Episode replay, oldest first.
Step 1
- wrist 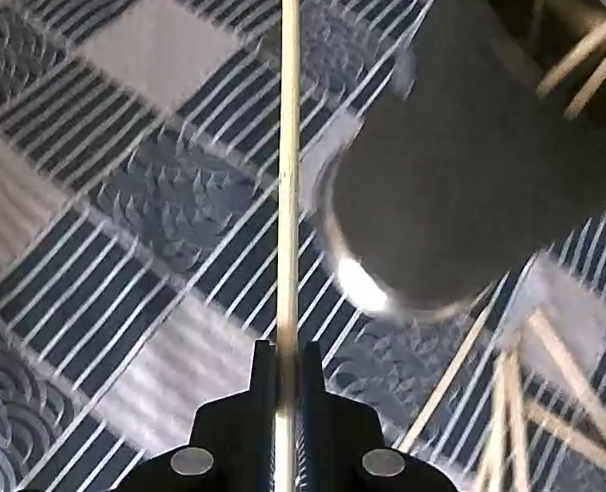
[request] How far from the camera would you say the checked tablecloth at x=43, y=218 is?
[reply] roughly 0.249 m
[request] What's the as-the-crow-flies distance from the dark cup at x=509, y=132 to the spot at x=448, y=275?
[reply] roughly 0.096 m
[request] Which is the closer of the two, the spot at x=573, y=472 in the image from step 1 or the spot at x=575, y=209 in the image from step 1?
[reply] the spot at x=575, y=209 in the image from step 1
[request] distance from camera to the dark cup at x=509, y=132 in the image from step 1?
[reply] roughly 0.153 m
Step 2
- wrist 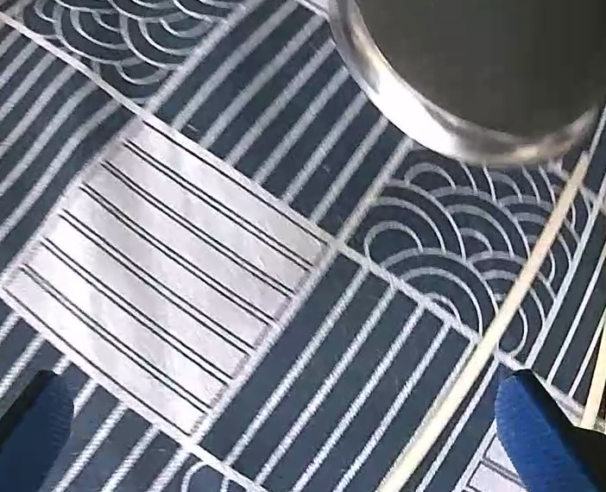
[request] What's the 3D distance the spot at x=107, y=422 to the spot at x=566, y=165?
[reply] roughly 0.182 m
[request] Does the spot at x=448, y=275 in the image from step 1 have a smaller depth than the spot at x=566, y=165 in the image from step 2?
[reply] no
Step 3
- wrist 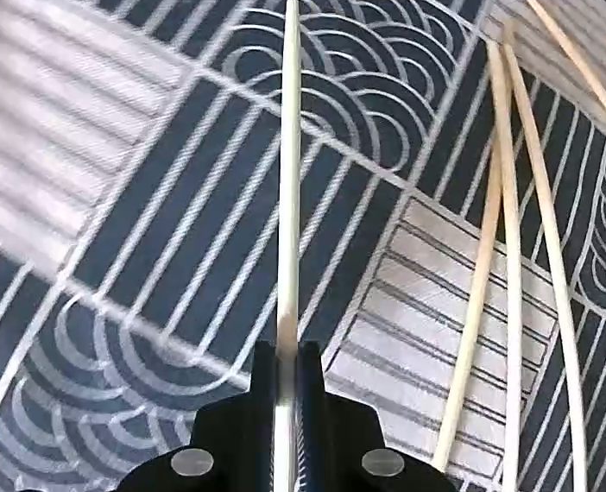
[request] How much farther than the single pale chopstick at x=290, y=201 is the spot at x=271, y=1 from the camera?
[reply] roughly 0.024 m
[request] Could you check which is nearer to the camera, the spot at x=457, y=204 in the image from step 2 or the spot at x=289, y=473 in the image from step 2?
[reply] the spot at x=289, y=473 in the image from step 2
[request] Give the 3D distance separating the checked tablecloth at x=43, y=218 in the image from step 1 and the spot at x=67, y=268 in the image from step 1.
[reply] roughly 0.031 m
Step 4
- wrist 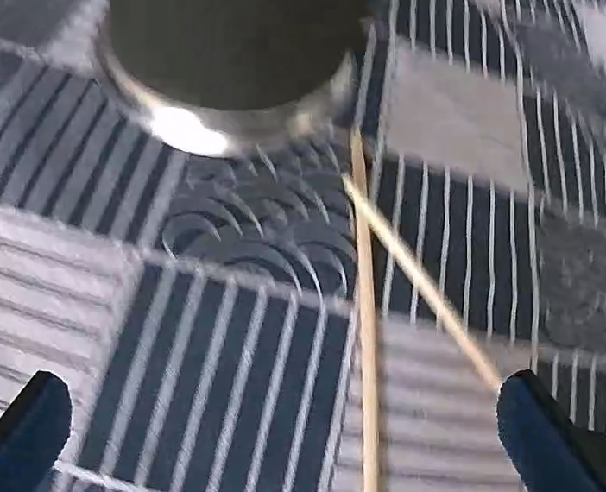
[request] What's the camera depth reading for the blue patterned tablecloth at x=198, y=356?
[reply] roughly 0.161 m
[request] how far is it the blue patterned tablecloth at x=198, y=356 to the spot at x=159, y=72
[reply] roughly 0.101 m
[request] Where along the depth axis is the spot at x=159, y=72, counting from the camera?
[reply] roughly 0.180 m
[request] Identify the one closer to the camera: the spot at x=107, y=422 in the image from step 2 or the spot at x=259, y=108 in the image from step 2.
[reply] the spot at x=107, y=422 in the image from step 2
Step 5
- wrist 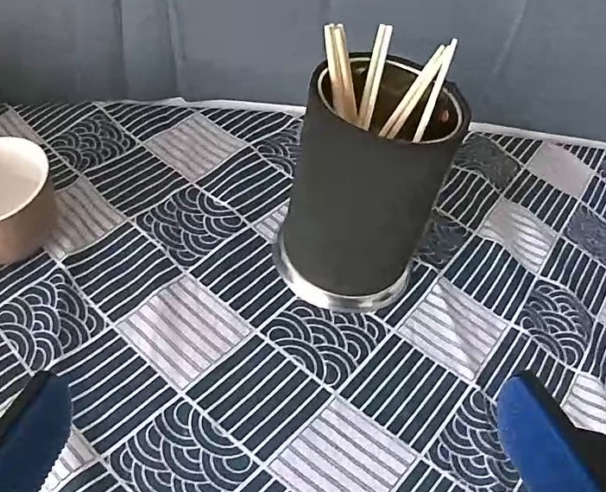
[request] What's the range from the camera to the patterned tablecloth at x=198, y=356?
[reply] roughly 0.371 m
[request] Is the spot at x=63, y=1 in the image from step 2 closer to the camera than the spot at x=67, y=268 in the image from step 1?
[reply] yes
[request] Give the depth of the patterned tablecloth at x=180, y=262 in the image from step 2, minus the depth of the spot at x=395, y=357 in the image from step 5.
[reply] -0.239 m
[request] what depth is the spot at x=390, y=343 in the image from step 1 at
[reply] roughly 0.269 m
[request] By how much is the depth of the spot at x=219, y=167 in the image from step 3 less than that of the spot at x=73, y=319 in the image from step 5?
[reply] 0.221 m
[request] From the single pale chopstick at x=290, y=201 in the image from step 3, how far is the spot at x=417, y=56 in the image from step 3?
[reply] roughly 0.078 m
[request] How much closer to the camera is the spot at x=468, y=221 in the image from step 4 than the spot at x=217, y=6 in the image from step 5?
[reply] 0.259 m
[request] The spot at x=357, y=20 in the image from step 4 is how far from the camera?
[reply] roughly 0.188 m
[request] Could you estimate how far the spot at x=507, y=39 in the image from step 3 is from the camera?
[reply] roughly 0.183 m
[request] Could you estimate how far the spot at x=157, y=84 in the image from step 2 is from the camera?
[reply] roughly 0.170 m
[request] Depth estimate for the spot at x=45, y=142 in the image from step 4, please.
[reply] roughly 0.181 m
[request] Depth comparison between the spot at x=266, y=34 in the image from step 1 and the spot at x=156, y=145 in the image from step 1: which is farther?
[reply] the spot at x=266, y=34 in the image from step 1
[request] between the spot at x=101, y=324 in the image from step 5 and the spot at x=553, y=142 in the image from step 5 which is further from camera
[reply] the spot at x=553, y=142 in the image from step 5
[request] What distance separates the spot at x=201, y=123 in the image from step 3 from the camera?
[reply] roughly 0.149 m
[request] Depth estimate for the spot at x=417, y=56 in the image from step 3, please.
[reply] roughly 0.173 m
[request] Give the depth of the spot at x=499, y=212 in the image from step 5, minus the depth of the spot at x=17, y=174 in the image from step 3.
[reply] 0.382 m
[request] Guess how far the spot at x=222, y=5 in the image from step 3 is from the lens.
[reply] roughly 0.156 m
